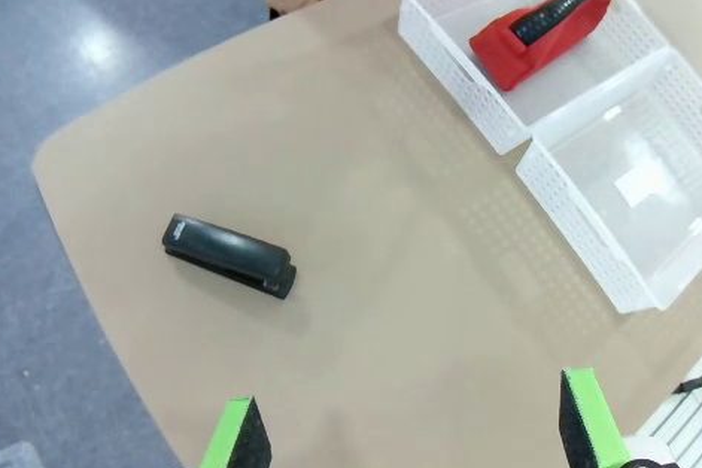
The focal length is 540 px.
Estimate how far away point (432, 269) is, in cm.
51.5
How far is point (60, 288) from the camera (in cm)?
130.1
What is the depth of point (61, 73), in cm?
150.7
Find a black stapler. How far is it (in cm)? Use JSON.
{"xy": [251, 261], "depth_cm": 43.2}
